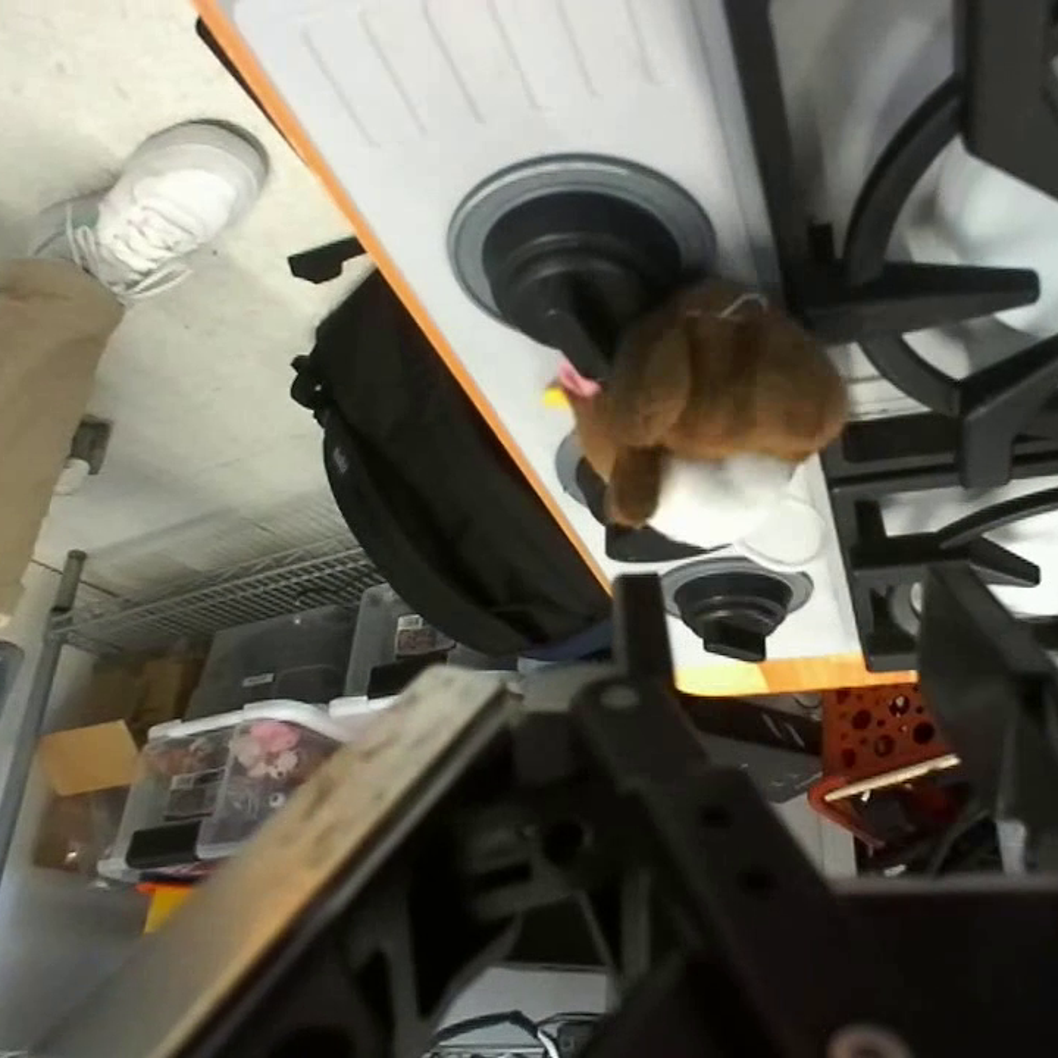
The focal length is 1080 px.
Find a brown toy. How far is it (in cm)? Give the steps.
Position in the image: (720, 387)
Edge pixels: (667, 304), (728, 457)
Size in pixels = sqrt((728 - 667)^2 + (457 - 304)^2) = 165 px
Actual size: about 3.2 cm
Distance = focal length * actual size / size in pixels = 1080 * 3.2 / 165 = 20.9 cm
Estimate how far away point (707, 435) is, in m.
0.197
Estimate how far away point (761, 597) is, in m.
0.342
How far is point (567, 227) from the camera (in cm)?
20.0
